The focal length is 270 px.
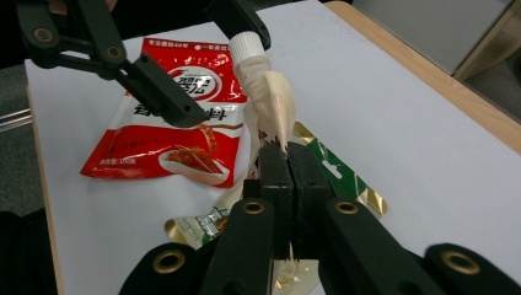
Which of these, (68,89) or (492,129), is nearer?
(68,89)

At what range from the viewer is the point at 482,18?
1122 mm

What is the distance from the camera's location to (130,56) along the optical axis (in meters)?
0.39

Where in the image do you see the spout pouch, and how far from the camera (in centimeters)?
(270, 105), 11.4 centimeters

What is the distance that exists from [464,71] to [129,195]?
5.185ft

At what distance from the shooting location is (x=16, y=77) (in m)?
1.28

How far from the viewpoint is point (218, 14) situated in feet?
0.54

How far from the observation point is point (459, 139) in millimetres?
339

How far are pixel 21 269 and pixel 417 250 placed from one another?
410mm

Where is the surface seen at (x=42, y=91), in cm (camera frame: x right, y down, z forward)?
(-28.0, -7.2, 34.1)

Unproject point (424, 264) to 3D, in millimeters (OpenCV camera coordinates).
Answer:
(36, 26, 58)

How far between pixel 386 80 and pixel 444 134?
11.1cm

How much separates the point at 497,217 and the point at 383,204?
0.450 ft

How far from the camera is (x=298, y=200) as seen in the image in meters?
0.08

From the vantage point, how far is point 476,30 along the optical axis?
1.16 m

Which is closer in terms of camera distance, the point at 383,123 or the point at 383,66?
the point at 383,123

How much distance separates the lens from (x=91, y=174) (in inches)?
10.37

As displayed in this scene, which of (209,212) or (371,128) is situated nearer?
(209,212)
